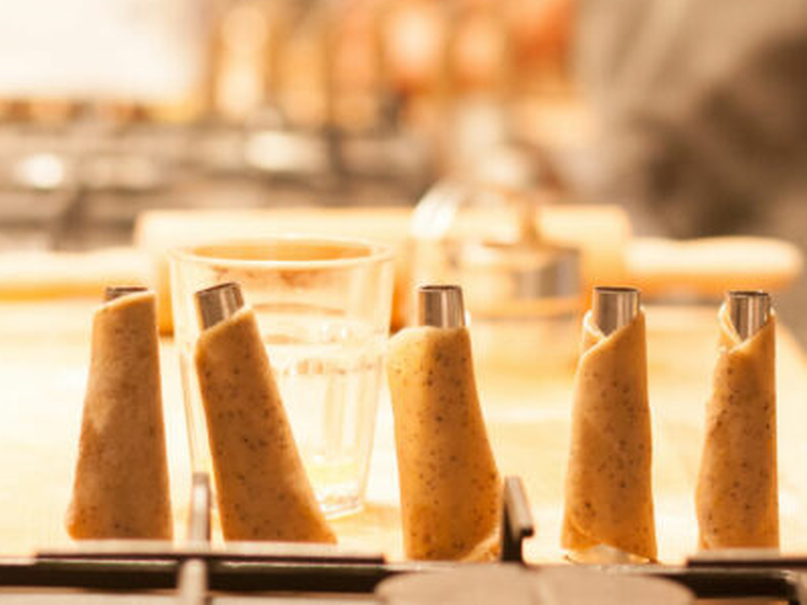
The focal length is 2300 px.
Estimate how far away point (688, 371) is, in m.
1.220
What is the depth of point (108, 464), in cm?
82.8
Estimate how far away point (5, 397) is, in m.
1.134
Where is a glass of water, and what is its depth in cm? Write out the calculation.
Position in the image: (302, 344)
Opposite edges: (257, 239), (361, 506)
Apparent size = sqrt((361 - 257)^2 + (506 - 239)^2) = 287 px
Physical size ≈ 12.1 cm
Depth = focal length * physical size / apparent size = 2300 * 12.1 / 287 = 97.0 cm
